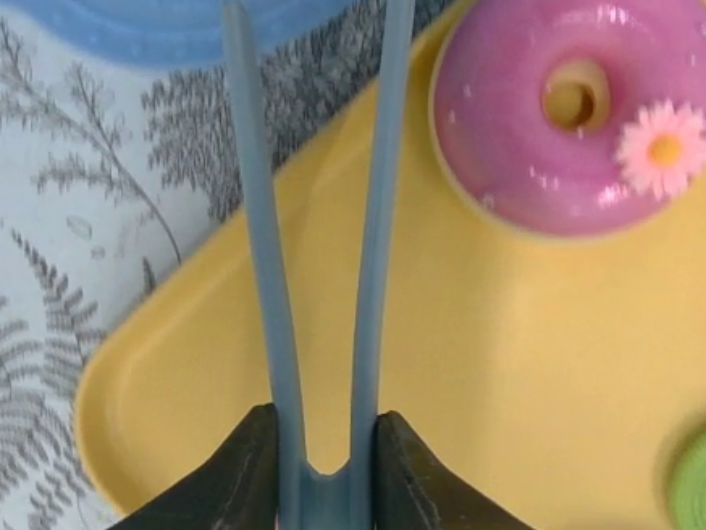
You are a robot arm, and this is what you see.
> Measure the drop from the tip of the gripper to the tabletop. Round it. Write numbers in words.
six centimetres
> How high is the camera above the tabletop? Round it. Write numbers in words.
twenty centimetres
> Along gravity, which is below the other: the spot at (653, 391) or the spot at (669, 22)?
the spot at (653, 391)
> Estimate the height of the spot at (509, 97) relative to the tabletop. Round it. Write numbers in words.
three centimetres
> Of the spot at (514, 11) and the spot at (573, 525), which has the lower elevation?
the spot at (573, 525)
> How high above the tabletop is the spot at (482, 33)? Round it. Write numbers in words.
three centimetres
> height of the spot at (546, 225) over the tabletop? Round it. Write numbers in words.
three centimetres
